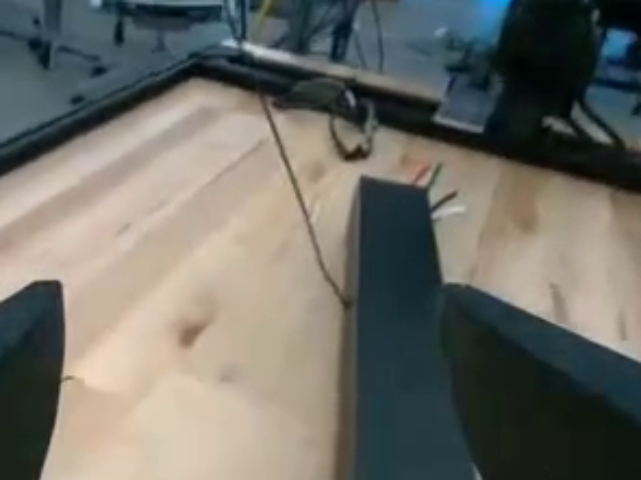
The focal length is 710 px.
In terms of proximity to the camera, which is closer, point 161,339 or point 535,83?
point 161,339

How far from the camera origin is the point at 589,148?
0.734 m

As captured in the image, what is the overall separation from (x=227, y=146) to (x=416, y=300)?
311 mm

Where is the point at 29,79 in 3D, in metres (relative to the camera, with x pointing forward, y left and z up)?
(2.899, 1.275, 0.706)

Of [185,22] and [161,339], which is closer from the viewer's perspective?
[161,339]

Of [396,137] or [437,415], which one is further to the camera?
[396,137]

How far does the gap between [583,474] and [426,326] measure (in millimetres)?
311

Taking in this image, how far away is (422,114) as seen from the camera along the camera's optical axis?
77.1 centimetres

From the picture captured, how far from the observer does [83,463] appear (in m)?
0.319

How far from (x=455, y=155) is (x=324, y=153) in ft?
0.438

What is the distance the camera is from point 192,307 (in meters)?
0.437

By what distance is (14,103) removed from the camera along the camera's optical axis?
2.639 meters

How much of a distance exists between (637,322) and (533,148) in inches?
10.26

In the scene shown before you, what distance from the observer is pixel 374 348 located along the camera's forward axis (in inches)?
14.47

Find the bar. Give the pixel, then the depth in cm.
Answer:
(396, 348), 37.1 cm

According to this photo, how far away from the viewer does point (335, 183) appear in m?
0.626

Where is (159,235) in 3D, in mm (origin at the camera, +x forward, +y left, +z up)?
(503, 118, 3)

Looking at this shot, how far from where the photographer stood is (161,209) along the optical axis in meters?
0.535
